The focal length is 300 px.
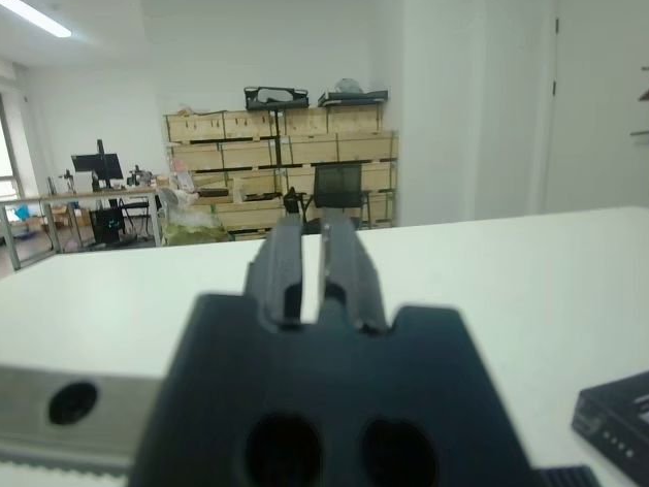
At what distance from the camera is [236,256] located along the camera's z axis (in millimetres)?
568

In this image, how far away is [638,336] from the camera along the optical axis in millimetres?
267

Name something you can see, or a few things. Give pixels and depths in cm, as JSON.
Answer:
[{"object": "box", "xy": [621, 420], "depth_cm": 16.1}]

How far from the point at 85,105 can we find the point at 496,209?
201.83 inches

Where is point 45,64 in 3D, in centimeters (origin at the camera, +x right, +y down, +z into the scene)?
(-377.7, -243.5, 384.4)

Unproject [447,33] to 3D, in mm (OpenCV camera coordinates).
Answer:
(956, -1638, 2401)

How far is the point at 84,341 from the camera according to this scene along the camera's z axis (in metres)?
0.303

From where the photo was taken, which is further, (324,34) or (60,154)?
(60,154)

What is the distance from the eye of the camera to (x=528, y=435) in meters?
0.182

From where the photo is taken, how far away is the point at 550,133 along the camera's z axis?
2.310m

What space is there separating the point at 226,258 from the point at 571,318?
1.620 ft

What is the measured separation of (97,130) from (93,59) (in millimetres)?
905

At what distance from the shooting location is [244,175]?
10.132 ft

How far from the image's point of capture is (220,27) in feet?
9.421

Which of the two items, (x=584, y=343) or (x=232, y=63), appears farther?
(x=232, y=63)

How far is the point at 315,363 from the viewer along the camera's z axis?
51 millimetres

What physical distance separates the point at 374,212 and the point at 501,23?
1.744 m

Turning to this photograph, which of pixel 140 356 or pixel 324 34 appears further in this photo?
pixel 324 34
